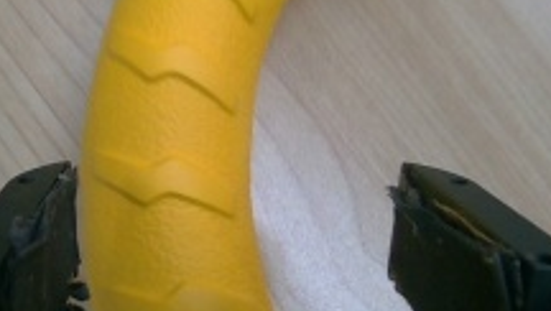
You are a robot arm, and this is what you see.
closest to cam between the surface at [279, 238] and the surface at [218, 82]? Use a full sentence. Of the surface at [279, 238] and the surface at [218, 82], the camera is closer to the surface at [218, 82].
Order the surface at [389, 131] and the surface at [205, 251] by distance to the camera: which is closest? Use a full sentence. Looking at the surface at [389, 131] and the surface at [205, 251], what sits nearer the lens is the surface at [205, 251].
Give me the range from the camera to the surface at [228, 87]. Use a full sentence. The distance from the camera to the surface at [228, 87] comes out to 12.2 cm.
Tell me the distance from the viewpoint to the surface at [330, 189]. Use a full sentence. Looking through the camera, the surface at [330, 189] is about 16.2 cm away.
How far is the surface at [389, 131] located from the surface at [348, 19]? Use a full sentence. The estimated distance from the surface at [348, 19] to the surface at [389, 131] is 3.6 cm.
